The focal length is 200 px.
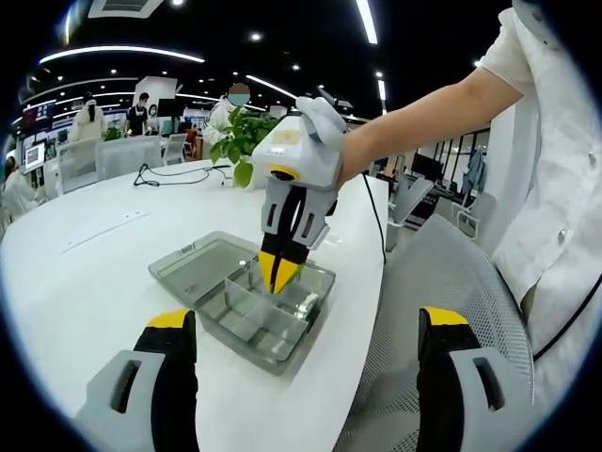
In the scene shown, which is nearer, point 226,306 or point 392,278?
point 226,306

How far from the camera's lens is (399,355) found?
0.601 feet

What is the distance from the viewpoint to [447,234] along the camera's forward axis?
271mm

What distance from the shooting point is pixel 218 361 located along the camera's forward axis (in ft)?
0.526

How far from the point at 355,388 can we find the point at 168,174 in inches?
39.71

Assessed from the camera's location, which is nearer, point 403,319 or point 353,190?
point 403,319

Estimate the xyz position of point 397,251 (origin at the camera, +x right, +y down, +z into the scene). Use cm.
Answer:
(20.0, 5.9, 39.6)

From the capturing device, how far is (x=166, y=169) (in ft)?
2.706

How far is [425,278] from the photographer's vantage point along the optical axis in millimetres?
257

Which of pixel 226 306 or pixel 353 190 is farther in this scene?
pixel 353 190

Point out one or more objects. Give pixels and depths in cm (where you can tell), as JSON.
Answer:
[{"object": "mesh chair", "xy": [451, 274]}, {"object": "box", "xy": [202, 274], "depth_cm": 24.5}]

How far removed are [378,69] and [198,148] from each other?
4312 mm

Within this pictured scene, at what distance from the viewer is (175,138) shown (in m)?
2.094

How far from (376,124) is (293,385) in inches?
12.28

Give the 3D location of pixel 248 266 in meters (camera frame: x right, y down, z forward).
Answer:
(-0.079, 0.057, 0.263)

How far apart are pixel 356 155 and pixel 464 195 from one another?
121.64 inches

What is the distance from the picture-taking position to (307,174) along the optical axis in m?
0.162

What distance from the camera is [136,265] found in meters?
0.243
